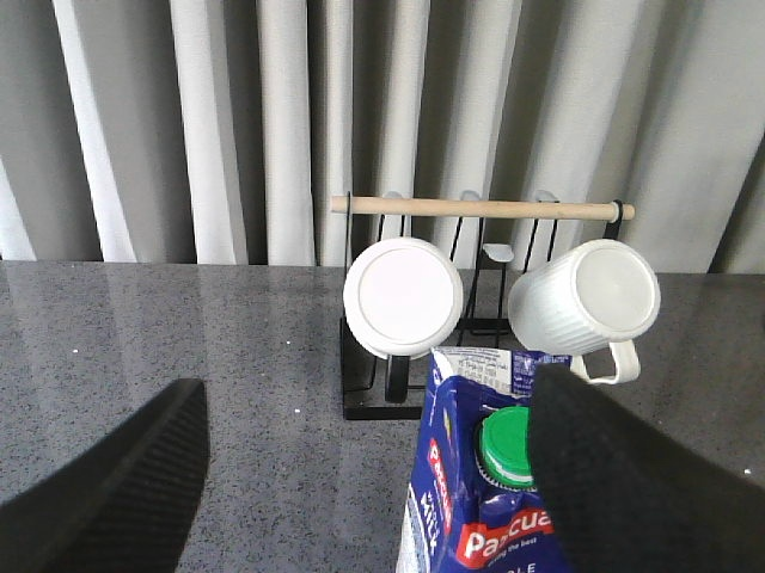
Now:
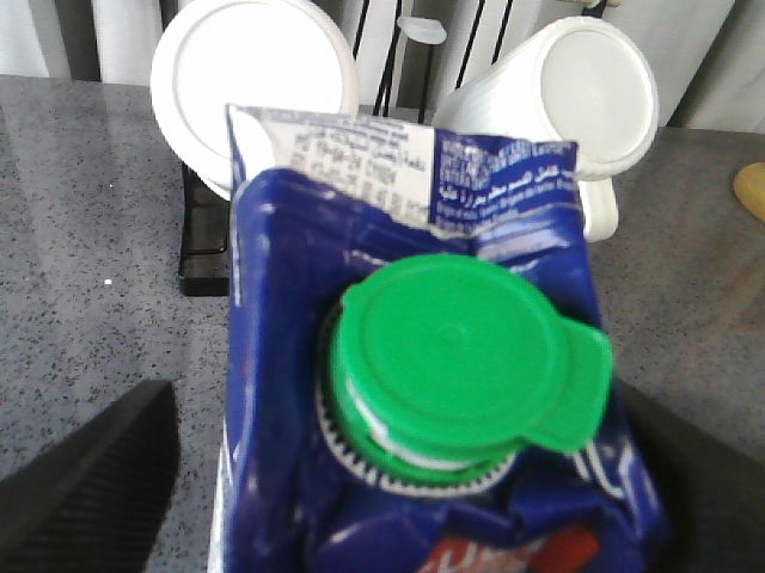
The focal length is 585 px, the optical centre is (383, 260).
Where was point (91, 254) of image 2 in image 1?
[284, 392]
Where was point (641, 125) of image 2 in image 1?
[648, 305]
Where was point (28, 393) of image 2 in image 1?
[261, 484]
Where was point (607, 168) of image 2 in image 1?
[626, 334]
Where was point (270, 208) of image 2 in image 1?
[455, 391]
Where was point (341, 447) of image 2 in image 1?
[485, 474]
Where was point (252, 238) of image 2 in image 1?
[450, 401]
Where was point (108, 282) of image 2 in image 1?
[297, 411]
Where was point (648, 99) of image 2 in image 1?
[651, 288]
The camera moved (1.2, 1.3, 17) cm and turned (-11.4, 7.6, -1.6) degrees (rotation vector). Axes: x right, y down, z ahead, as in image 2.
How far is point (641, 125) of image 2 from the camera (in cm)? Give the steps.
Match in image 1: (648, 305)
Lens distortion: small
With the camera's turn undone = (648, 305) rotated by (11.4, -7.6, 1.6) degrees = (560, 195)
Parallax in x = 560 - 641 = -81 px
Pixels from centre = 560 - 383 = 177 px
Depth = (focal length × move right - pixels from centre × move ahead) / parallax = (585 × 1.2 - 177 × 17) / (-81) = (702 - 3009) / (-81) = -2307 / (-81) = 28.5 cm
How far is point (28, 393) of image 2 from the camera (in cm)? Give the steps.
Match in image 1: (261, 484)
Lens distortion: small
With the camera's turn undone = (261, 484) rotated by (11.4, -7.6, 1.6) degrees = (181, 360)
Parallax in x = 181 - 28 = 153 px
Pixels from centre = 181 - 383 = -202 px
Depth = (focal length × move right - pixels from centre × move ahead) / parallax = (585 × 1.2 - (-202) × 17) / 153 = (702 - (-3434)) / 153 = 4136 / 153 = 27.0 cm
